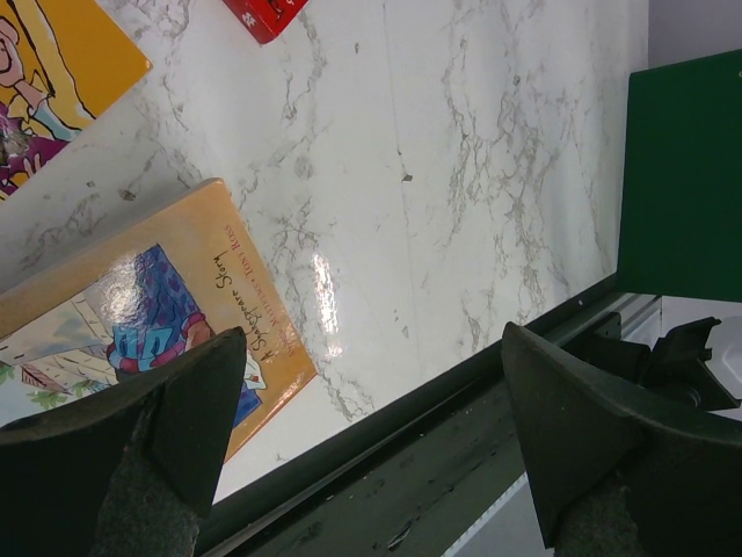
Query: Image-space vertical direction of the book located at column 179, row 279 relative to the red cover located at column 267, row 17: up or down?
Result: down
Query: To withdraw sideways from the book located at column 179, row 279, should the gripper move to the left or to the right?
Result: right
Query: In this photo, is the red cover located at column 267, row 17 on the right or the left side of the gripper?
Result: left
